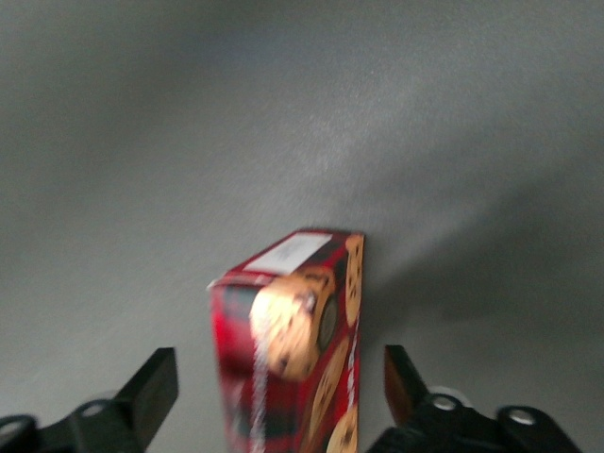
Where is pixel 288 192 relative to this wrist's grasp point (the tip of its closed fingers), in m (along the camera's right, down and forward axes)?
(0.002, -0.077, 0.067)

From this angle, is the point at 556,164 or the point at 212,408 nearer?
the point at 556,164

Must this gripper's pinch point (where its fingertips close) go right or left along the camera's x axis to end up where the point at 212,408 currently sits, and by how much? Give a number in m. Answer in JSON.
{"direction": "left", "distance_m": 0.061}

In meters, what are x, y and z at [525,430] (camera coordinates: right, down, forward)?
(0.054, 0.049, 0.089)

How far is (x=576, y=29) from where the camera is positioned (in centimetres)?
17.2

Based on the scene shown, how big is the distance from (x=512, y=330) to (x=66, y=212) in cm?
32.9

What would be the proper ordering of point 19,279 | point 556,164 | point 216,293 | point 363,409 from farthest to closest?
point 19,279 → point 363,409 → point 556,164 → point 216,293

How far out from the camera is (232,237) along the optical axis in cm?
25.0

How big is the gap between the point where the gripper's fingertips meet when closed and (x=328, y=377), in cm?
2.8

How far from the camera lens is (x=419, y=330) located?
226 millimetres

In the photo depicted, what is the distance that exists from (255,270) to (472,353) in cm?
14.8

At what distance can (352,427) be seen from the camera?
0.791ft

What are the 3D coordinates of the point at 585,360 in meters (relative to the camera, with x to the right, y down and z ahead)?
(0.155, 0.071, 0.201)

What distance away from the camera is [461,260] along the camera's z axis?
20.9 centimetres

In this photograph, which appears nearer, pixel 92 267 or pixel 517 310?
pixel 517 310

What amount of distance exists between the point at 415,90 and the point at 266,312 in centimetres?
14.5

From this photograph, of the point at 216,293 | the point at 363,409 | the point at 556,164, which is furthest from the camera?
the point at 363,409

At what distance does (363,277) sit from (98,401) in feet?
0.51

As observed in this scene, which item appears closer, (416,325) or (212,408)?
(416,325)

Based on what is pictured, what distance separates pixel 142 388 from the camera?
0.12 metres

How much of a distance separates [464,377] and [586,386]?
0.06 meters

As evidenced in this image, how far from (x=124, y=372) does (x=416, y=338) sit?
0.24m

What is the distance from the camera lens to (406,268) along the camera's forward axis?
8.64 inches

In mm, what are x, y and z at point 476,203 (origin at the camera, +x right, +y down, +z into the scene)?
(94, -15, 201)

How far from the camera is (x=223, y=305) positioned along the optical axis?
137 millimetres

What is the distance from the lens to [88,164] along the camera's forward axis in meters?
0.28

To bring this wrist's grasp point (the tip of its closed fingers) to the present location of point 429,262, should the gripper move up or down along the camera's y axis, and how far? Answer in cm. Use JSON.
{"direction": "up", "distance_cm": 3.4}
